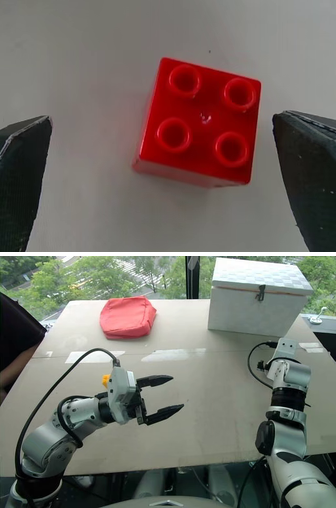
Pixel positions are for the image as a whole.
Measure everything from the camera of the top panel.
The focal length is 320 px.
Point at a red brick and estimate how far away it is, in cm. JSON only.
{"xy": [199, 123], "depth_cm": 9.4}
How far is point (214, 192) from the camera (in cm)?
11.1
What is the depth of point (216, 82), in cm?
9.8
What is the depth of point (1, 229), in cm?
6.6
